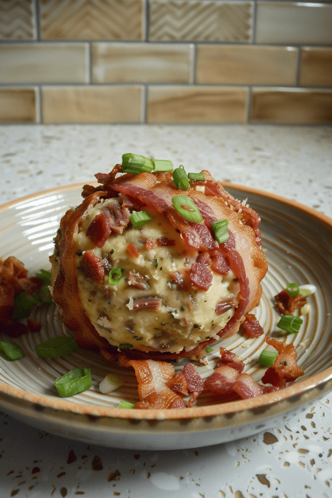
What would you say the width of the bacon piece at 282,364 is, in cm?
1.7 cm, roughly.

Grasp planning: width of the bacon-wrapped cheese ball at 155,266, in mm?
Approximately 102 mm.

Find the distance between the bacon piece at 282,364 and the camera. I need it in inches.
I'd estimate 15.6 in.

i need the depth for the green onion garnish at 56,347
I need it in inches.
The green onion garnish at 56,347 sits about 16.8 in away.

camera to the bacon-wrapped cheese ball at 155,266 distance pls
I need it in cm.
It's 39.7 cm away.

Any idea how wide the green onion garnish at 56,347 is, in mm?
Something like 12 mm.

